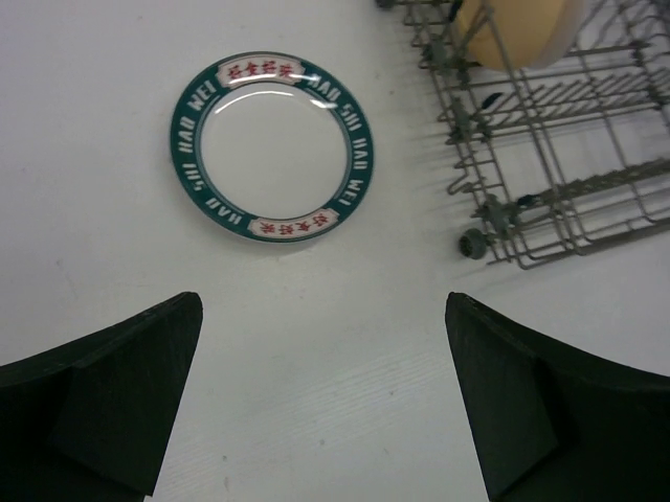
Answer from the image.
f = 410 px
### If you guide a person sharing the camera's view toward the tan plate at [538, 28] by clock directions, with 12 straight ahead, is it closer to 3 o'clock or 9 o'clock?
3 o'clock

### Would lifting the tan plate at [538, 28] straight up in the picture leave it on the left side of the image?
no

